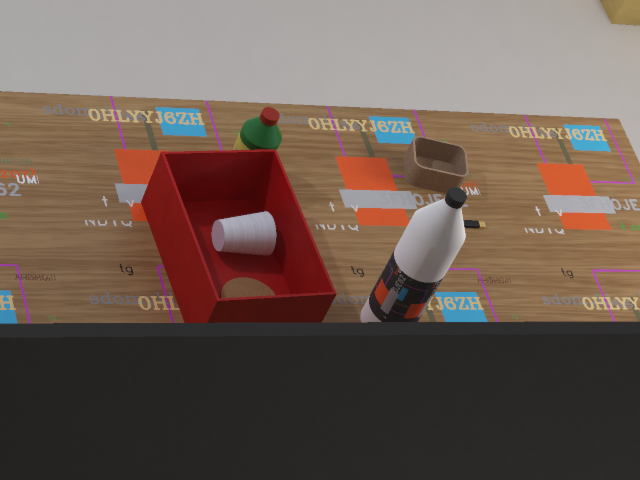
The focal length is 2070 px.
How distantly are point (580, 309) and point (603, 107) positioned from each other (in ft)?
4.83

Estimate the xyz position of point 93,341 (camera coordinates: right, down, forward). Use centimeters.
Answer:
(-25.7, 11.5, 234.2)

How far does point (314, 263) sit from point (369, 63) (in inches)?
61.45

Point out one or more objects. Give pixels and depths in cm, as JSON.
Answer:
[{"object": "cup", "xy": [245, 234], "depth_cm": 325.9}, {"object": "bottle", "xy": [418, 262], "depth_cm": 315.6}]

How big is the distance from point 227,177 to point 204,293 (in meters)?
0.29

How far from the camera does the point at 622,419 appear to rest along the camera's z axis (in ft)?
9.18

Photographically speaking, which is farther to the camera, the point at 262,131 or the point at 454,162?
the point at 454,162

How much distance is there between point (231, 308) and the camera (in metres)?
3.09

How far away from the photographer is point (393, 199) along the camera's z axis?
11.540 feet

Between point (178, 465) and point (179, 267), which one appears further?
point (179, 267)

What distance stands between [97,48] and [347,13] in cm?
66.1

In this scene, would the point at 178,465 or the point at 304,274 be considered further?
the point at 304,274

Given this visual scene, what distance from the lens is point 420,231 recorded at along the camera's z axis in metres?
3.13

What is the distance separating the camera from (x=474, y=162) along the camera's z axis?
11.977ft

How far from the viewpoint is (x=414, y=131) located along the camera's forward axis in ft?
11.98

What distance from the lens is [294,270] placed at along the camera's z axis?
327.1cm

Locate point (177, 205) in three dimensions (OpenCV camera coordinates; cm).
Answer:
(-22.0, -5.3, 318.3)

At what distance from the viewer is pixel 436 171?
3531mm
